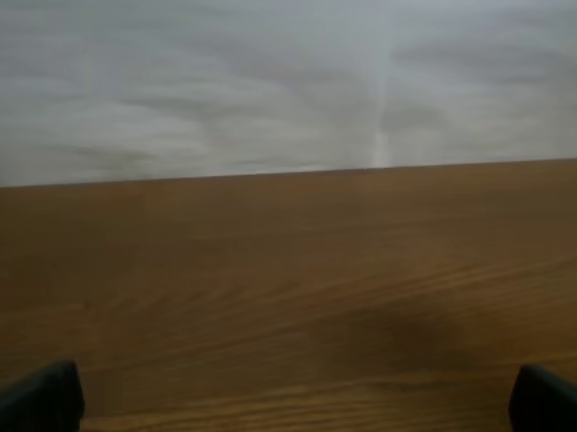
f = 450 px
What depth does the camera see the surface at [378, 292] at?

That's 16.2 inches.

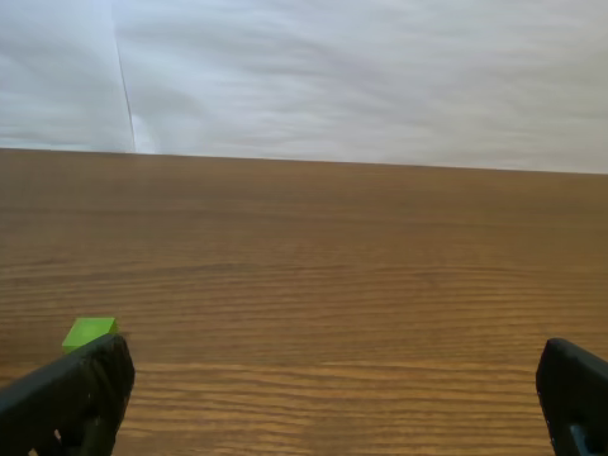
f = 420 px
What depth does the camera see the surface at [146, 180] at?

That's 21.8 inches.

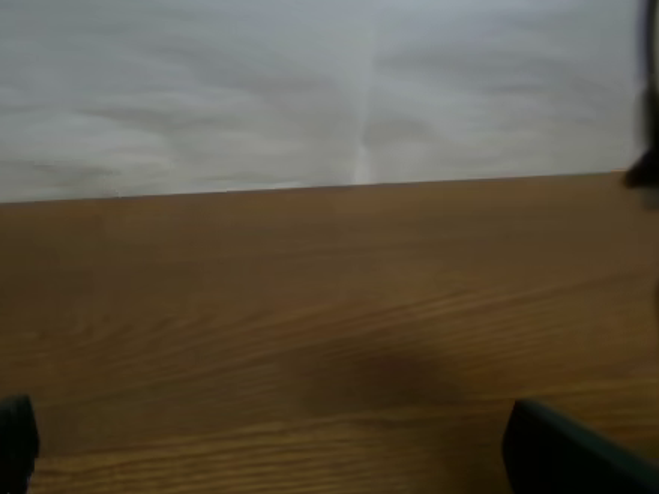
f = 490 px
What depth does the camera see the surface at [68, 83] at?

That's 20.2 inches.

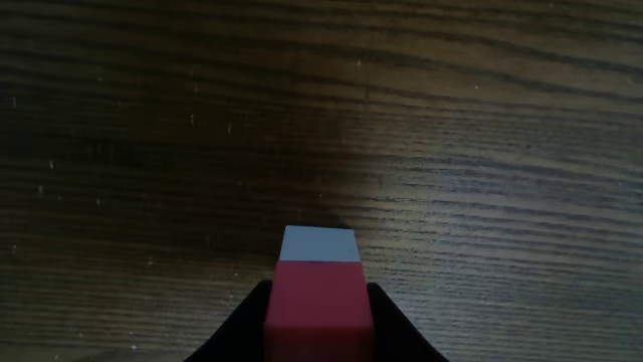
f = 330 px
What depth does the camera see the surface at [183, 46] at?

That's 4.2 inches.

